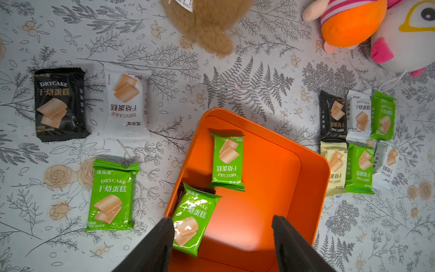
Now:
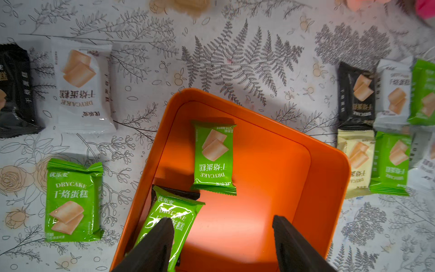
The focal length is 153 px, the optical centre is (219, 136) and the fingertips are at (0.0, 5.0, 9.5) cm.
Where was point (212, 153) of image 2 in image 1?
[226, 157]
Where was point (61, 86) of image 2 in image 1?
[111, 101]
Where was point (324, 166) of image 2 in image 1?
[310, 170]
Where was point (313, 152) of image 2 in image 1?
[302, 158]
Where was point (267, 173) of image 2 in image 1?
[267, 174]
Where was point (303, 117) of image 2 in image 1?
[294, 131]
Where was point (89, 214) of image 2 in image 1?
[126, 206]
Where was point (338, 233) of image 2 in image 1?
[322, 225]
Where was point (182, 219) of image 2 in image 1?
[204, 209]
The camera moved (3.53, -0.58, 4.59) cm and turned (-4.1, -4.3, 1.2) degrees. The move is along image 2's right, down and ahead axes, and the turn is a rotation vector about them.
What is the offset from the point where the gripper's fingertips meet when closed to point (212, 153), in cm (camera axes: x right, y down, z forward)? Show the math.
Match in image 1: (226, 157)
Lens distortion: small
Without the rotation = (226, 157) rotated by (4.1, 4.3, -1.2) degrees = (238, 146)
Shift in x = 238 - 212 = 26 px
Pixels from centre = 238 - 219 = 19 px
Depth = (focal length * move right - pixels from centre * move ahead) / shift = (153 * 3.53 - 19 * 4.59) / 26 = (540.09 - 87.21) / 26 = 452.88 / 26 = 17.4 cm
Right of the camera ~ -0.9 cm
Down from the camera ~ 1.8 cm
Offset = (right, down, depth) - fingertips = (-0.9, 1.8, 17.4) - (0.0, 5.0, 9.5) = (-0.9, -3.2, 7.9) cm
Is that point where the fingertips would close? no
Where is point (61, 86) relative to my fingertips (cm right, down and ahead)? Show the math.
Match in image 1: (111, 101)
Lens distortion: small
Without the rotation = (111, 101) rotated by (4.1, 4.3, -1.2) degrees = (125, 93)
Shift in x = 125 - 61 = 64 px
Pixels from centre = 125 - 219 = -94 px
Depth = (focal length * move right - pixels from centre * move ahead) / shift = (153 * 3.53 - (-94) * 4.59) / 64 = (540.09 - (-431.46)) / 64 = 971.55 / 64 = 15.2 cm
Right of the camera ~ -15.8 cm
Down from the camera ~ -4.7 cm
Offset = (right, down, depth) - fingertips = (-15.8, -4.7, 15.2) - (0.0, 5.0, 9.5) = (-15.8, -9.7, 5.7) cm
Is that point where the fingertips would close? no
